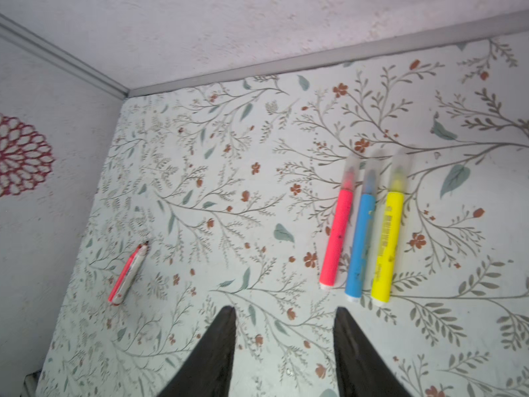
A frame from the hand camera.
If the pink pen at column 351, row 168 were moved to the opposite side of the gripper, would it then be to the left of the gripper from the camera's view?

Yes.

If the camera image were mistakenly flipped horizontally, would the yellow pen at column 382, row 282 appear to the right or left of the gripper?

Left.

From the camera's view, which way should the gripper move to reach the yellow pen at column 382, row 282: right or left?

Right.

